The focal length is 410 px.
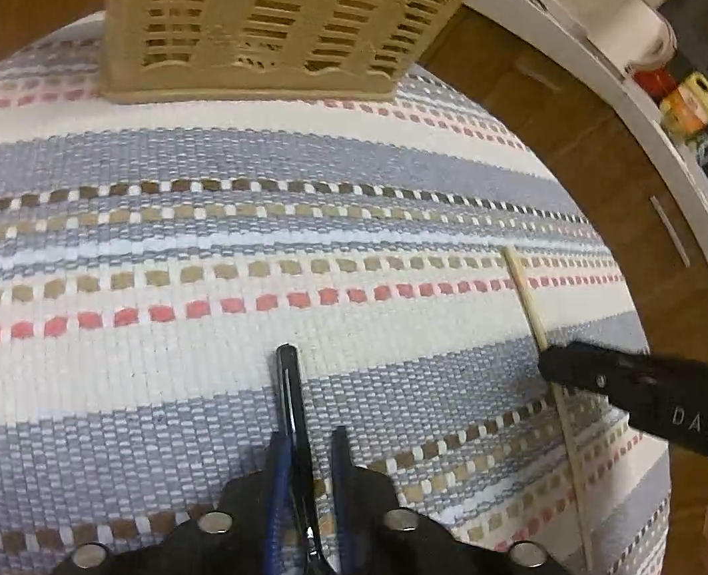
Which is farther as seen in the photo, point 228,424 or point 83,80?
point 83,80

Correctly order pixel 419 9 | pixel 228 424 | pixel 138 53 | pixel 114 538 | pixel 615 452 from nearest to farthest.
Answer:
pixel 114 538, pixel 228 424, pixel 138 53, pixel 419 9, pixel 615 452

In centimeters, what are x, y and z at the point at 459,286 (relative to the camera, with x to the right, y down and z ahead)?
(5.3, -0.2, 20.4)

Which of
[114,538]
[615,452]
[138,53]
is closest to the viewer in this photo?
[114,538]

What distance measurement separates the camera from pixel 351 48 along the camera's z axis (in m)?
0.200

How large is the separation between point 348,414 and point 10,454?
11.9 cm

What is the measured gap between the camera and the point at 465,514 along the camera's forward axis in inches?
5.81

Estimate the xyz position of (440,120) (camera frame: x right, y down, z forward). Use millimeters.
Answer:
(65, -123, 279)

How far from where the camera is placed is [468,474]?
15.7 centimetres

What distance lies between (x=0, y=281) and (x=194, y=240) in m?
0.077

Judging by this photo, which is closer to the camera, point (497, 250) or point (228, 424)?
point (228, 424)

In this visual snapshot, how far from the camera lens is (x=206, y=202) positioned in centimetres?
15.9

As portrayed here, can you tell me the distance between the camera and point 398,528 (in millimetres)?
75

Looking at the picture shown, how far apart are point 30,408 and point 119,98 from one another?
14.8 cm

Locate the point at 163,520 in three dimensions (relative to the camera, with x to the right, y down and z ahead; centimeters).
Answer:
(-5.7, 6.9, 9.9)

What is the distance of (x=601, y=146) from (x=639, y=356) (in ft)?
2.294

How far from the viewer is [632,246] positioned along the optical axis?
26.75 inches

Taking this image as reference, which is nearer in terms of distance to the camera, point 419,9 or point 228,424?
point 228,424

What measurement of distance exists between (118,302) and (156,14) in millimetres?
125

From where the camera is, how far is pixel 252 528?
7.4cm

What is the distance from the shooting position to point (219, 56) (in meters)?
0.169

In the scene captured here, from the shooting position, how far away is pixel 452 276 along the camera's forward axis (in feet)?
0.671

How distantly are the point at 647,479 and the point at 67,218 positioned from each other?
1.277 feet
